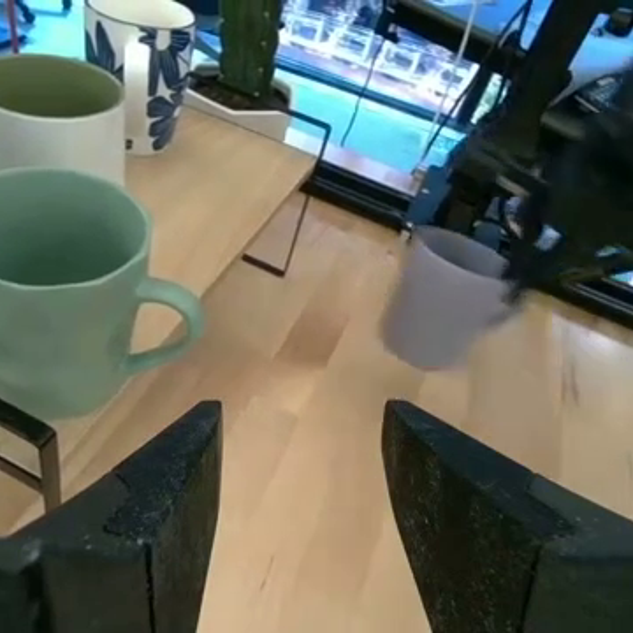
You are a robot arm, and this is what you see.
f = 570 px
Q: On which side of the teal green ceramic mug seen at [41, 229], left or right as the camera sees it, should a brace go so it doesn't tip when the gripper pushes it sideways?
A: Left.
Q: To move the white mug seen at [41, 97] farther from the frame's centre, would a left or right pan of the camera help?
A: Right.
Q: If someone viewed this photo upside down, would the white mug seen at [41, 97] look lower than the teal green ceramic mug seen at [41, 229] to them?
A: Yes.
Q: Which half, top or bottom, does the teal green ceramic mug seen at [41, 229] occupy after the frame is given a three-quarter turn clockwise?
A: Bottom.
